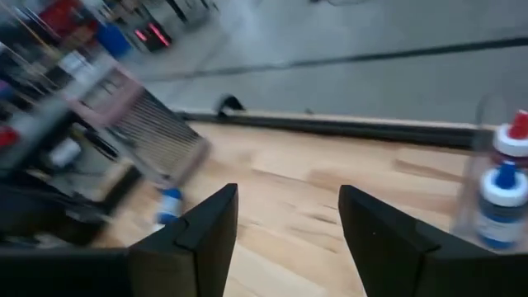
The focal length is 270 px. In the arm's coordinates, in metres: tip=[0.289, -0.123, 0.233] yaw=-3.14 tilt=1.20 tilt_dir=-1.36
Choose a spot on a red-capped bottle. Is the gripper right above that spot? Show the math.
Red-capped bottle: at (510, 139)
Going straight down, the gripper lands: below the picture
Offset right in the picture ≈ 0.147 m
Offset up in the picture ≈ 0.107 m
Picture right, in the arm's axes = (cos(yaw), sin(yaw)) = (cos(-3.14), sin(-3.14)) = (-1.000, -0.002)
Picture up, in the arm's axes = (-sin(yaw), cos(yaw)) = (0.002, -1.000)
Move = offset right × picture right + offset up × picture up = 0.147 × (-1.000, -0.002) + 0.107 × (0.002, -1.000) = (-0.147, -0.107) m
Goal = tip + move = (0.289, -0.123) + (-0.147, -0.107) = (0.142, -0.230) m
Distance to move = √((-0.147)² + (-0.107)²) = 0.182 m
Lined up (within 0.02 m)? 0.182 ≥ 0.02, so no
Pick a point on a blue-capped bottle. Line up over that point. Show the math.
Blue-capped bottle: at (503, 198)
Going straight down, the gripper lands: below the picture
Offset right in the picture ≈ 0.117 m
Offset up in the picture ≈ 0.058 m
Picture right, in the arm's axes = (cos(yaw), sin(yaw)) = (cos(-3.14), sin(-3.14)) = (-1.000, -0.002)
Picture up, in the arm's axes = (-sin(yaw), cos(yaw)) = (0.002, -1.000)
Move = offset right × picture right + offset up × picture up = 0.117 × (-1.000, -0.002) + 0.058 × (0.002, -1.000) = (-0.117, -0.058) m
Goal = tip + move = (0.289, -0.123) + (-0.117, -0.058) = (0.172, -0.181) m
Distance to move = √((-0.117)² + (-0.058)²) = 0.131 m
Lined up to begin with (within 0.02 m)? 0.131 ≥ 0.02, so no
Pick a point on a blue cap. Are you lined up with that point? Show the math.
Blue cap: at (505, 181)
Going straight down, the gripper lands: below the picture
Offset right in the picture ≈ 0.122 m
Offset up in the picture ≈ 0.066 m
Picture right, in the arm's axes = (cos(yaw), sin(yaw)) = (cos(-3.14), sin(-3.14)) = (-1.000, -0.002)
Picture up, in the arm's axes = (-sin(yaw), cos(yaw)) = (0.002, -1.000)
Move = offset right × picture right + offset up × picture up = 0.122 × (-1.000, -0.002) + 0.066 × (0.002, -1.000) = (-0.122, -0.066) m
Goal = tip + move = (0.289, -0.123) + (-0.122, -0.066) = (0.167, -0.189) m
Distance to move = √((-0.122)² + (-0.066)²) = 0.139 m
Lined up (within 0.02 m)? 0.139 ≥ 0.02, so no
